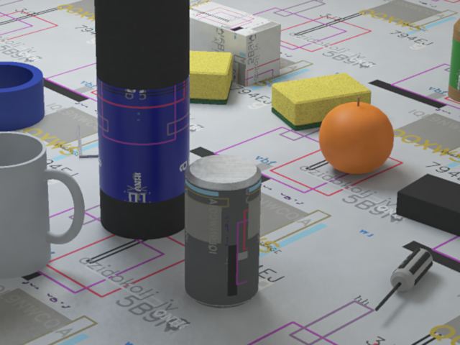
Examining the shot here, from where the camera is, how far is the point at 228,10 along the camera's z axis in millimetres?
1764

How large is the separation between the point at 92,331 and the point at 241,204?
16.7cm

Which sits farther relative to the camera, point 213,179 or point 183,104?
point 183,104

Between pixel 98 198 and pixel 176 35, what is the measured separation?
0.761 ft

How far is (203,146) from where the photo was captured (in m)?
1.55

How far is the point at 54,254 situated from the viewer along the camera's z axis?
4.324 feet

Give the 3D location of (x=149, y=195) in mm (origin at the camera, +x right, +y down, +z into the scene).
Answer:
(-77, 21, 1327)

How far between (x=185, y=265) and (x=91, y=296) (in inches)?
3.52

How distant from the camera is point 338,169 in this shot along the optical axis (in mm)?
1478

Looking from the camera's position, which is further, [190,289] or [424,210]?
[424,210]

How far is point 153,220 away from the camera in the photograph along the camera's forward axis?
1.34m

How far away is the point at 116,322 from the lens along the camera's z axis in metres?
1.21

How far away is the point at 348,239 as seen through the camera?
4.441 feet

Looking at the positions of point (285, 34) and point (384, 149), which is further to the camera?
point (285, 34)

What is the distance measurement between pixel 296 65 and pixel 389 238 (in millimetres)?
474

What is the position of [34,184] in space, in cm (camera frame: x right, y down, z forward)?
(-17.5, 1.1, 125.2)

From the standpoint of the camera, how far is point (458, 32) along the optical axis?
164.7cm
